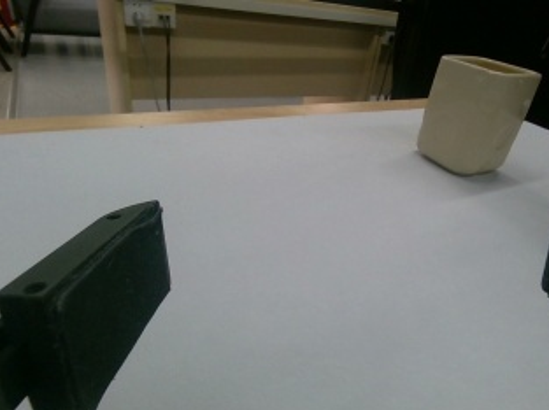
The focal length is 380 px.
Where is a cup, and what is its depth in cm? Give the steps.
Pixel: (481, 93)
Edges: (428, 100), (518, 130)
Size in pixels = √((518 − 428)² + (130 − 100)²) = 95 px
Physical size ≈ 9.6 cm
Depth = focal length × physical size / size in pixels = 380 × 9.6 / 95 = 38.4 cm
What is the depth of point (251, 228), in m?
0.269
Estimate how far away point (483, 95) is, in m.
0.355
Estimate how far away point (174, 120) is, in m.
0.471
